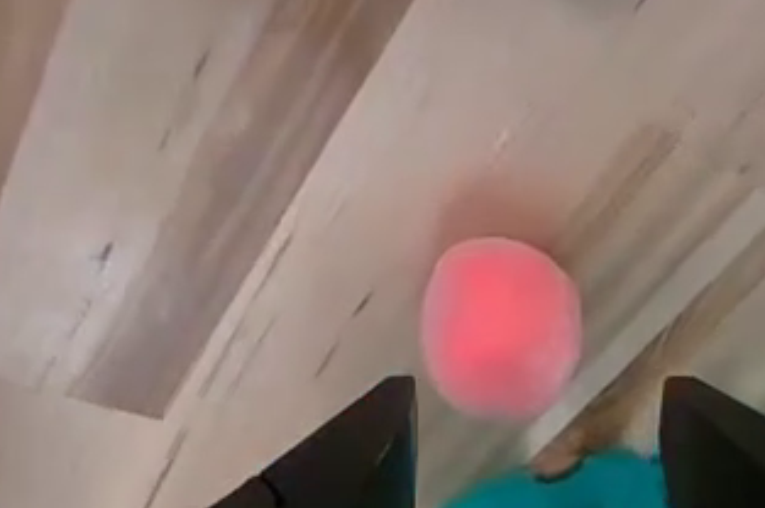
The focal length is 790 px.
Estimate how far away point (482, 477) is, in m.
0.209
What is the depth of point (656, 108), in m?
0.143
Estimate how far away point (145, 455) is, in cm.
18.5
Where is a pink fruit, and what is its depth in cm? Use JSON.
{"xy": [499, 326], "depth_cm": 14.1}
